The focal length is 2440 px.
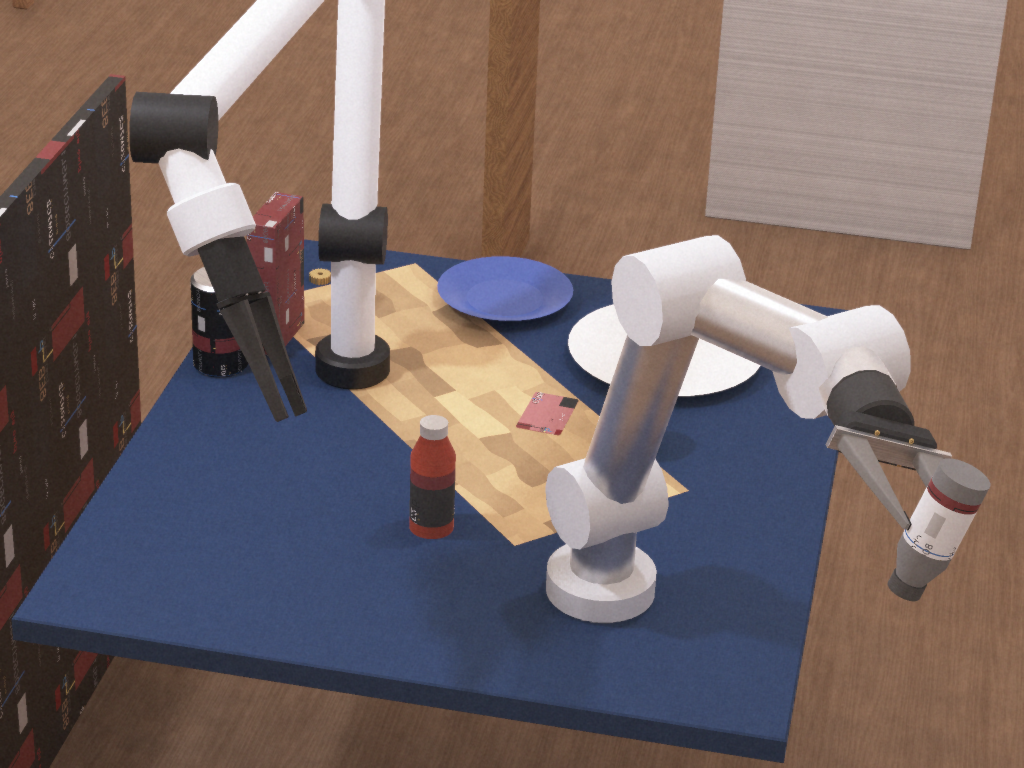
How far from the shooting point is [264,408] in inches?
112.20

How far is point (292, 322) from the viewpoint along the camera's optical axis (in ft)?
9.792

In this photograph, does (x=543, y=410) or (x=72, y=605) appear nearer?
(x=72, y=605)

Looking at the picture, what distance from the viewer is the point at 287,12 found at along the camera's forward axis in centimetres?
251.0

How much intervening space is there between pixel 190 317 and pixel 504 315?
54.87 inches

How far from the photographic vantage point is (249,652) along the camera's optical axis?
244.1 centimetres

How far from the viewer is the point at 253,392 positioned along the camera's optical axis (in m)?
2.880

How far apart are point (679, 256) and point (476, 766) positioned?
1239mm

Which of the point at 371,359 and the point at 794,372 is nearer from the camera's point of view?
the point at 794,372

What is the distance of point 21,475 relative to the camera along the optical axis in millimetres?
2998

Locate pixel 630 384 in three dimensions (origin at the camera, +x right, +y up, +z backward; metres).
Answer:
(0.113, 0.000, -2.333)

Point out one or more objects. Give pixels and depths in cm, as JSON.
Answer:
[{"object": "gear", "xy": [320, 276], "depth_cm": 311.9}, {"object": "card", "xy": [547, 413], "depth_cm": 286.2}]

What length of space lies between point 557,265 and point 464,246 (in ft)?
0.613

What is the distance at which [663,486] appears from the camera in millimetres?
2472

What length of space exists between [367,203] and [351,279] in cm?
9.4

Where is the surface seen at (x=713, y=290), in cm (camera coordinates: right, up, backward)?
(18.5, 8.6, -223.9)

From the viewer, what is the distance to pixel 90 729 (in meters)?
3.325
